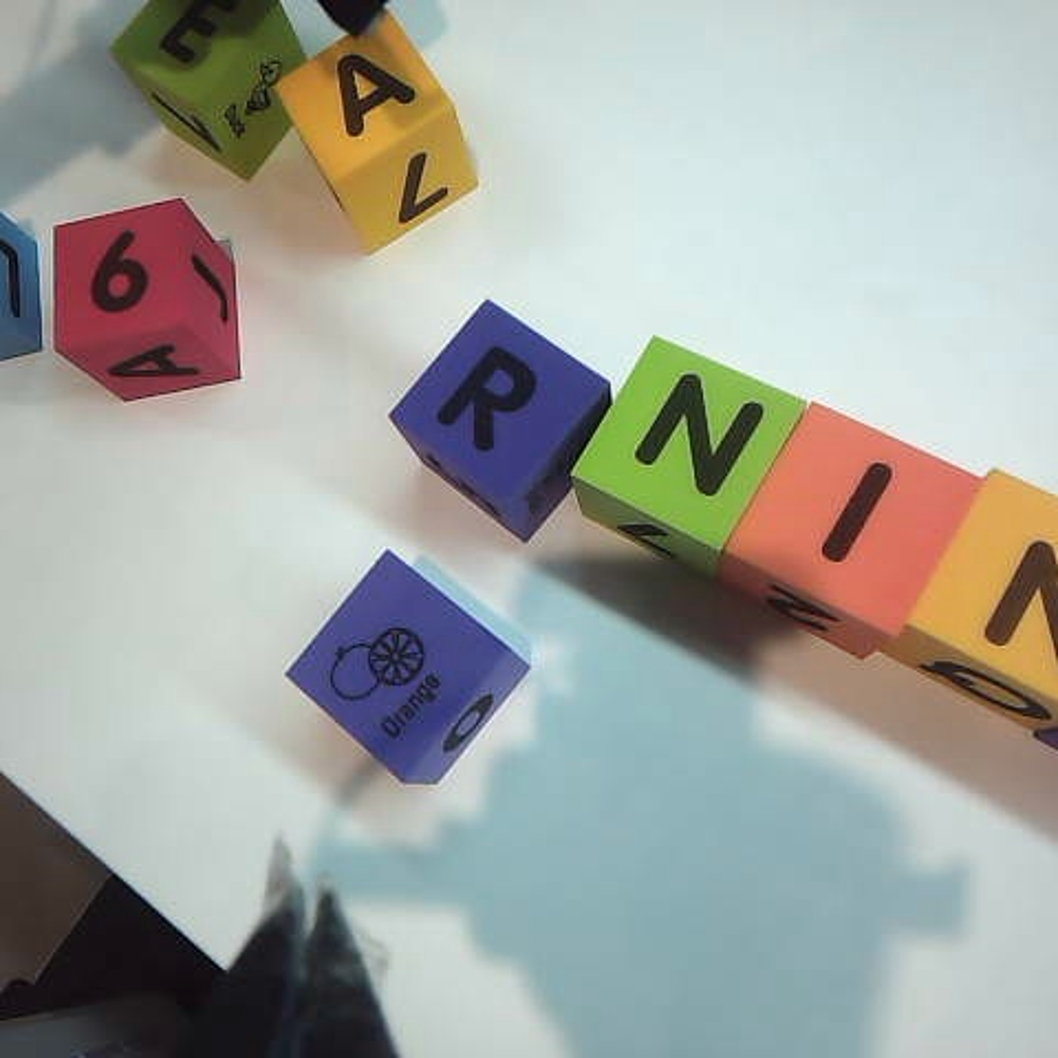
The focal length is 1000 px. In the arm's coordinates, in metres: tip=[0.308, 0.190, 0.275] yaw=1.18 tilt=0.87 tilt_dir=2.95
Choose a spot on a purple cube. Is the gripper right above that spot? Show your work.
Purple cube: at (503, 413)
Where the gripper would land: (557, 860)
Gap right in the picture ~ -0.009 m
Gap up in the picture ~ 0.137 m
Picture right, in the arm's axes = (cos(yaw), sin(yaw)) = (cos(1.18), sin(1.18)) = (0.381, 0.925)
Picture up, in the arm's axes = (-sin(yaw), cos(yaw)) = (-0.925, 0.381)
Move = gap right * picture right + gap up * picture up = -0.009 * (0.381, 0.925) + 0.137 * (-0.925, 0.381) = (-0.130, 0.044) m
Goal = tip + move = (0.308, 0.190) + (-0.130, 0.044) = (0.178, 0.234) m
Distance to move = sqrt((-0.130)**2 + 0.044**2) = 0.137 m
Lined up (within 0.02 m)? 0.137 >= 0.02, so no
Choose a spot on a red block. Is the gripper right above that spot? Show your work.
Red block: at (146, 285)
Where the gripper would land: (557, 860)
Gap right in the picture ~ -0.139 m
Gap up in the picture ~ 0.197 m
Picture right, in the arm's axes = (cos(yaw), sin(yaw)) = (cos(1.18), sin(1.18)) = (0.381, 0.925)
Picture up, in the arm's axes = (-sin(yaw), cos(yaw)) = (-0.925, 0.381)
Move = gap right * picture right + gap up * picture up = -0.139 * (0.381, 0.925) + 0.197 * (-0.925, 0.381) = (-0.235, -0.054) m
Goal = tip + move = (0.308, 0.190) + (-0.235, -0.054) = (0.073, 0.136) m
Distance to move = sqrt((-0.235)**2 + (-0.054)**2) = 0.241 m
Lined up (within 0.02 m)? 0.241 >= 0.02, so no
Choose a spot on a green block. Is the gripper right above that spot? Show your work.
Green block: at (675, 463)
Where the gripper would land: (557, 860)
Gap right in the picture ~ 0.044 m
Gap up in the picture ~ 0.117 m
Picture right, in the arm's axes = (cos(yaw), sin(yaw)) = (cos(1.18), sin(1.18)) = (0.381, 0.925)
Picture up, in the arm's axes = (-sin(yaw), cos(yaw)) = (-0.925, 0.381)
Move = gap right * picture right + gap up * picture up = 0.044 * (0.381, 0.925) + 0.117 * (-0.925, 0.381) = (-0.091, 0.085) m
Goal = tip + move = (0.308, 0.190) + (-0.091, 0.085) = (0.217, 0.275) m
Distance to move = sqrt((-0.091)**2 + 0.085**2) = 0.125 m
Lined up (within 0.02 m)? 0.125 >= 0.02, so no
